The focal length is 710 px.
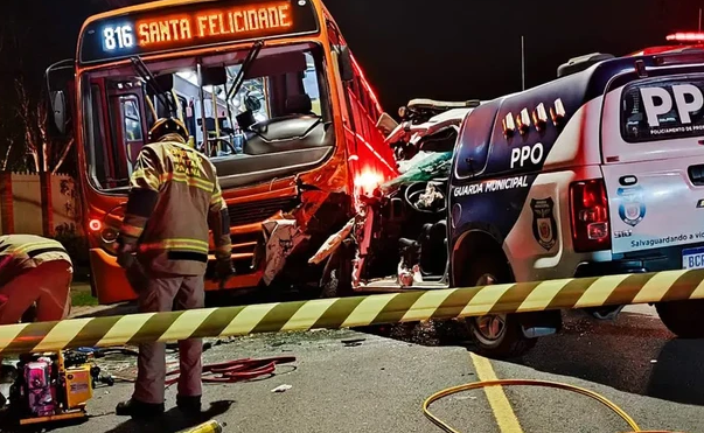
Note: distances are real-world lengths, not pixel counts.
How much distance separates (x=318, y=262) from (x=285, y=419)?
3.12 metres

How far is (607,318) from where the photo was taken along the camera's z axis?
5.13 metres

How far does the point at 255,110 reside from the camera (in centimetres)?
790

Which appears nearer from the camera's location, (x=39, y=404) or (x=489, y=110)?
(x=39, y=404)

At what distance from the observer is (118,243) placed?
4.70 meters

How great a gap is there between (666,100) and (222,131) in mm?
4595

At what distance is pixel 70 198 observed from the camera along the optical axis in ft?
77.1

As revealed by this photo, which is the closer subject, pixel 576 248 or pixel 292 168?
pixel 576 248

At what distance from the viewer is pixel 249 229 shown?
25.0 feet

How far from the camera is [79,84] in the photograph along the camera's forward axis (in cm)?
767

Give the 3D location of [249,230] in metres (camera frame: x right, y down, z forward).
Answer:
(-1.09, 0.15, 7.60)

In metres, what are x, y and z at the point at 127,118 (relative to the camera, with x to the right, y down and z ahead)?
(-2.48, -1.09, 7.91)

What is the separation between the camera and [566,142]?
4.95 meters

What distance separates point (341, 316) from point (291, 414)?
1517 millimetres

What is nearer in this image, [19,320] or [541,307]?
[541,307]

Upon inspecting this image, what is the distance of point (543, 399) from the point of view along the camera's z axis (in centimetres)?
465

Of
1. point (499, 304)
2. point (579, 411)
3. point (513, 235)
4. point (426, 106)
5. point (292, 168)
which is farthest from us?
point (426, 106)

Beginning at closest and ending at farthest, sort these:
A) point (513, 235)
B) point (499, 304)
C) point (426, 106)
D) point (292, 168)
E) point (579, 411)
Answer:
point (499, 304) < point (579, 411) < point (513, 235) < point (292, 168) < point (426, 106)

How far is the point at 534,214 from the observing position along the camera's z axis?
5219 millimetres

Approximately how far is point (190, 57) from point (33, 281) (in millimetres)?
3567

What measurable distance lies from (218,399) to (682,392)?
3134 millimetres

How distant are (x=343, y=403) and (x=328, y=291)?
4.98 metres

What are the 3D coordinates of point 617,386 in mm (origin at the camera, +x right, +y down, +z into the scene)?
(1797, 1156, 4840)
